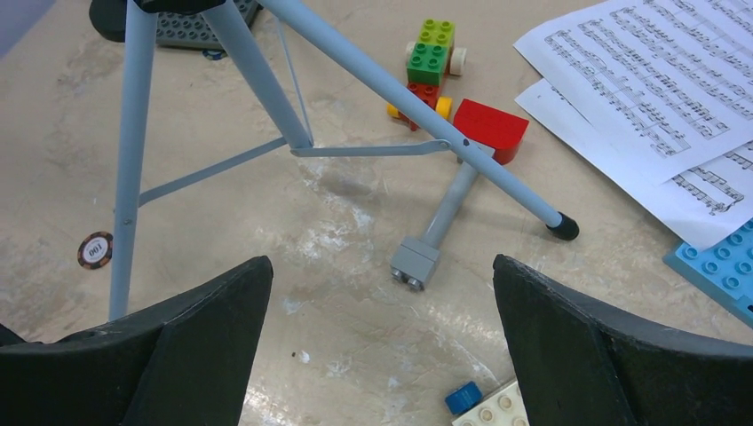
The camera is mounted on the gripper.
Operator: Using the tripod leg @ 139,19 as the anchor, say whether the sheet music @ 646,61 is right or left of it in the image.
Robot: Right.
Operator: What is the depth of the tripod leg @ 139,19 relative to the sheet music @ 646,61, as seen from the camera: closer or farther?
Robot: Closer.
